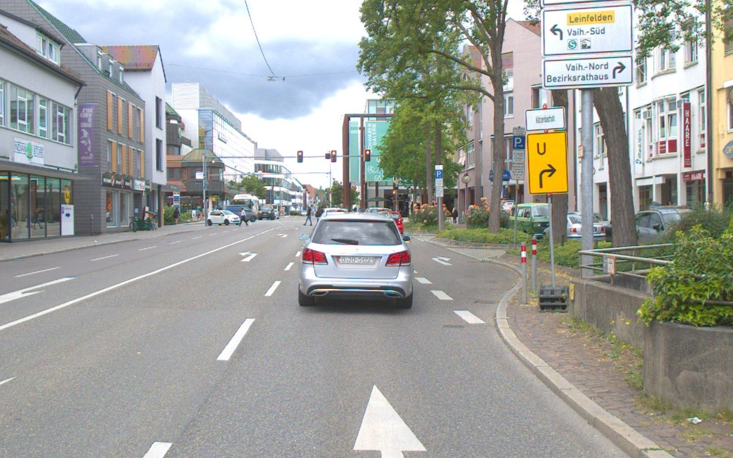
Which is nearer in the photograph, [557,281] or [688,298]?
[688,298]

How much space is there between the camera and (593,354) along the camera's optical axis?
8.55m

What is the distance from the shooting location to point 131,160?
5411 cm

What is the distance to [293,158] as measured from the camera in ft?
241

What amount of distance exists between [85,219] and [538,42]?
38848 millimetres

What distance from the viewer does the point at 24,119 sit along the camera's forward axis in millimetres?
36210

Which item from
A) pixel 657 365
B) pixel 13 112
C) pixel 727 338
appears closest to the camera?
pixel 727 338

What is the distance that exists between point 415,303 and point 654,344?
637 cm

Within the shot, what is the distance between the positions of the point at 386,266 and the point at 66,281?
8.35 meters

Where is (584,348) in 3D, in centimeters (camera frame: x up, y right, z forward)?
(-124, 237, 890)

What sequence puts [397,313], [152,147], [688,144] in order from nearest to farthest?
[397,313] → [688,144] → [152,147]

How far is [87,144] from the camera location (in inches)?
1695

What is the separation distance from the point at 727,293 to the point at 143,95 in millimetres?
59496

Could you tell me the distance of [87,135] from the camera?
1694 inches

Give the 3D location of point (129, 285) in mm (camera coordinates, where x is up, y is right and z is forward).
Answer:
(-1045, -4602, 15703)

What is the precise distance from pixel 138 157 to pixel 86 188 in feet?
31.2

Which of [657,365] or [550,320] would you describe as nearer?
[657,365]

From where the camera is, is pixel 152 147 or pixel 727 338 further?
pixel 152 147

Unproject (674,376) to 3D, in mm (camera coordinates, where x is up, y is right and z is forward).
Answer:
(-1081, 2376, 6322)

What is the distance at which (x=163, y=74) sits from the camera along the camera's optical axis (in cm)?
6547

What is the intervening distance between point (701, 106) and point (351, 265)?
33.1m

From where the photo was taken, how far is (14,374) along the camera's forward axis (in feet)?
24.2

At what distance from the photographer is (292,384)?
7389 mm
